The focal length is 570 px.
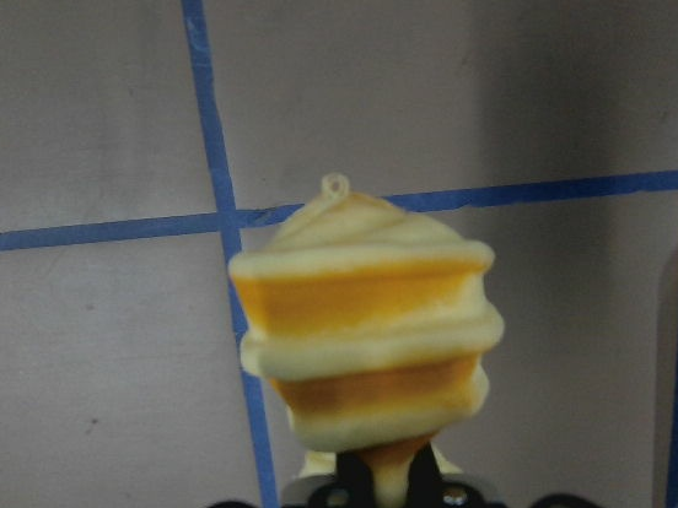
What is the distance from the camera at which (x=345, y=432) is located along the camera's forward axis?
0.12 meters

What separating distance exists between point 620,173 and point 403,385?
217 mm

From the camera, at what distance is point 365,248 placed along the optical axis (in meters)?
0.12

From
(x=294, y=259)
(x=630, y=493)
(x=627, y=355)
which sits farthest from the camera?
(x=630, y=493)

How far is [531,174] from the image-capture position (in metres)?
0.28

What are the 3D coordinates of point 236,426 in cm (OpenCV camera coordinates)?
(-5.9, 9.9, 32.8)

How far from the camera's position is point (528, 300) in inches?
11.96

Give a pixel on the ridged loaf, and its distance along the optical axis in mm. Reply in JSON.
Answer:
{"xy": [366, 319], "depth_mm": 120}

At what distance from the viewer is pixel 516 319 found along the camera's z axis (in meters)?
0.31

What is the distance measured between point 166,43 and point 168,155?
53 mm

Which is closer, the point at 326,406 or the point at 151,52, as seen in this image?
the point at 326,406

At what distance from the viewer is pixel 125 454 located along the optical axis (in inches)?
13.16

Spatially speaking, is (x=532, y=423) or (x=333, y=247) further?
(x=532, y=423)

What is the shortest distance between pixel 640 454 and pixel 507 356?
0.10m

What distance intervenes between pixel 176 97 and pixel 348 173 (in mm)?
92

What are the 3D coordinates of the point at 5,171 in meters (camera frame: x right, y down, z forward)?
(-0.169, -0.042, 0.287)

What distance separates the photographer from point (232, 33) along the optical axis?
10.54 inches

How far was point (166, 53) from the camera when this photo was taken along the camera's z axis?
27.0 cm
